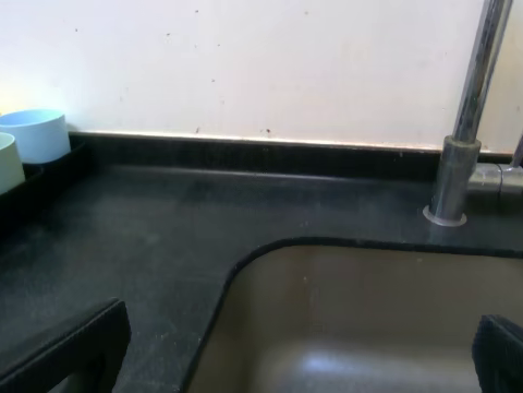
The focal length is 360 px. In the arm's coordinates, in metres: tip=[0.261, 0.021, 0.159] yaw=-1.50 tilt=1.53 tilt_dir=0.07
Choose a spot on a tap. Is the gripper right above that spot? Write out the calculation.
Tap: pixel (475, 109)
Spot straight below the gripper: below the picture
Gap right in the picture ≈ 0.171 m
Gap up in the picture ≈ 0.295 m
Picture right, in the arm's axes = (cos(yaw), sin(yaw)) = (cos(-1.50), sin(-1.50)) = (0.071, -0.997)
Picture up, in the arm's axes = (-sin(yaw), cos(yaw)) = (0.997, 0.071)
Move = gap right × picture right + gap up × picture up = 0.171 × (0.071, -0.997) + 0.295 × (0.997, 0.071) = (0.306, -0.150) m
Target = tip + move = (0.261, 0.021) + (0.306, -0.150) = (0.567, -0.129) m
Length of the move = √(0.306² + (-0.150)²) = 0.341 m
Lined up (within 0.02 m)? 0.341 ≥ 0.02, so no
